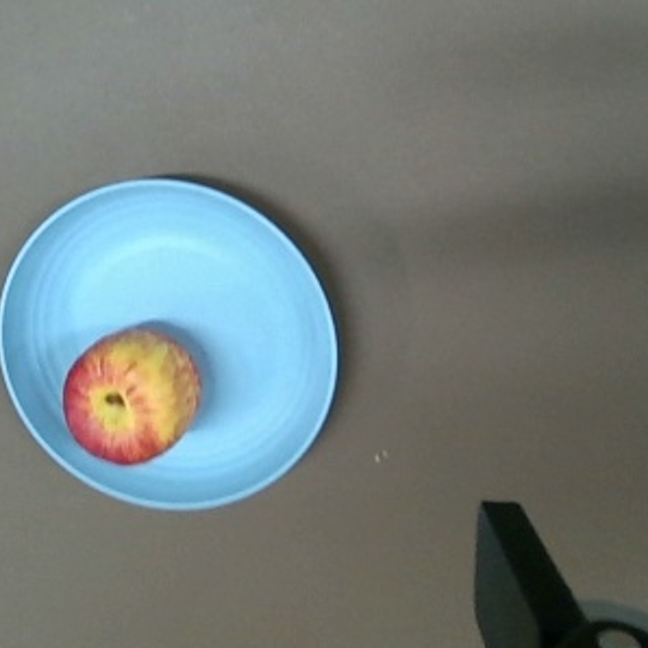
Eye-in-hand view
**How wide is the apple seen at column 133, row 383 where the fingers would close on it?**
around 7.6 cm

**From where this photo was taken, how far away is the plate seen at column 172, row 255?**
around 49.0 cm

